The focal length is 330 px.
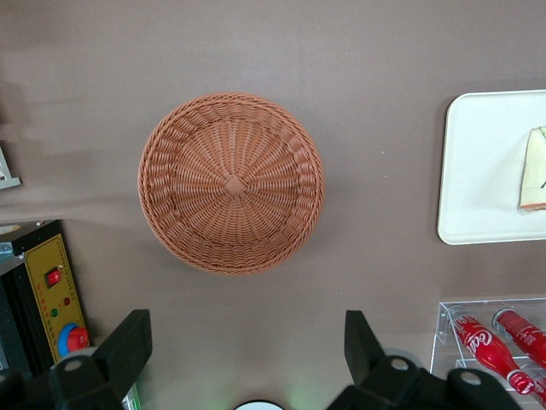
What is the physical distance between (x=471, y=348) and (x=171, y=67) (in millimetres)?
689

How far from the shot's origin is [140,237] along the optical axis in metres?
0.60

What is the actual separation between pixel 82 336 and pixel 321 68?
60.7 cm

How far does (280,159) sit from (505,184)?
0.41m

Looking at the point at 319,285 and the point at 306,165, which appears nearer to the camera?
the point at 306,165

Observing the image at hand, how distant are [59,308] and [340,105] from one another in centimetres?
58.2

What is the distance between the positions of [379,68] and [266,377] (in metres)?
0.63

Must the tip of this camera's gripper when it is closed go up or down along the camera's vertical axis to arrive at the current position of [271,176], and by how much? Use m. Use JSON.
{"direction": "up", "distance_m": 0.109}

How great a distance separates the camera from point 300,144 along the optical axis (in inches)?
20.51

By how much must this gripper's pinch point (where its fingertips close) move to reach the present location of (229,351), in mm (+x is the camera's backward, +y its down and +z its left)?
(-506, 235, 82)

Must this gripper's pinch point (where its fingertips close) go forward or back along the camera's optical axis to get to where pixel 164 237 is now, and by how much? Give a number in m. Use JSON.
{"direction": "forward", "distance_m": 0.377}

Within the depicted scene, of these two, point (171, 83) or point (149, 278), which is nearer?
point (171, 83)

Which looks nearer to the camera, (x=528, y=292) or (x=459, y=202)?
(x=459, y=202)

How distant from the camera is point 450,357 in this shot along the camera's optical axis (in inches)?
26.91

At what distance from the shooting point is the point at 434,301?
2.139ft

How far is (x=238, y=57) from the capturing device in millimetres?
526

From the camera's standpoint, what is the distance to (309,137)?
0.51m

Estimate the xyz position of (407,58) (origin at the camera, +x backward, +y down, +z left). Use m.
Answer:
(-0.534, -0.245, -0.214)

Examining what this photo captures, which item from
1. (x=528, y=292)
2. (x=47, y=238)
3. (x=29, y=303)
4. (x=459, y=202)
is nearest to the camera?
(x=29, y=303)

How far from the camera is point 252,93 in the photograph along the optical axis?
541 mm

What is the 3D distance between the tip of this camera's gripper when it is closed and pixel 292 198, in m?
0.42

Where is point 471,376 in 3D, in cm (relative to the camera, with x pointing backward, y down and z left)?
(-9.5, 4.8, -5.7)

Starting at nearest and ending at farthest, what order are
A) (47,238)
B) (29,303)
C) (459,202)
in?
(29,303) < (47,238) < (459,202)

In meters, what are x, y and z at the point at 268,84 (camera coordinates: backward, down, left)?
(-0.538, -0.203, 0.012)

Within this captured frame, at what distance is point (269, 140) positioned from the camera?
0.55 metres

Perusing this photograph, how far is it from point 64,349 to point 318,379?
483 mm

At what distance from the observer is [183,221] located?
575 mm
